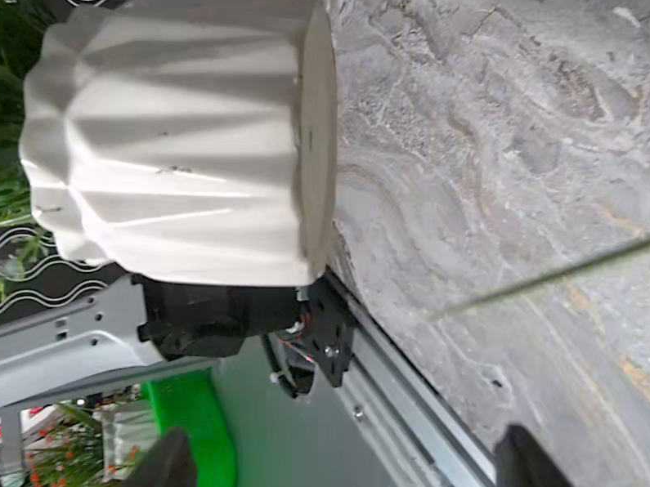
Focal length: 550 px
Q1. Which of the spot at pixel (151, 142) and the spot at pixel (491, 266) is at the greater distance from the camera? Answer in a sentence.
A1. Depth comparison of the spot at pixel (151, 142) and the spot at pixel (491, 266): the farther is the spot at pixel (491, 266).

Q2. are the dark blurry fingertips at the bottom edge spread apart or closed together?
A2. they're spread apart.

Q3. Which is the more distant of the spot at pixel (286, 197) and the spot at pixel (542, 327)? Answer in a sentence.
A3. Between the spot at pixel (286, 197) and the spot at pixel (542, 327), the greater distance from the camera belongs to the spot at pixel (542, 327).

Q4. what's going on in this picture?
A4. it's a sideways-looking view of a white ridged pot by a grey marbled surface, with metal machinery, something bright green and some plants nearby.

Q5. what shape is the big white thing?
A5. roughly cylindrical with ridged sides

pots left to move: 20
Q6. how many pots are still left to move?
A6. there are 20 pots left to move.

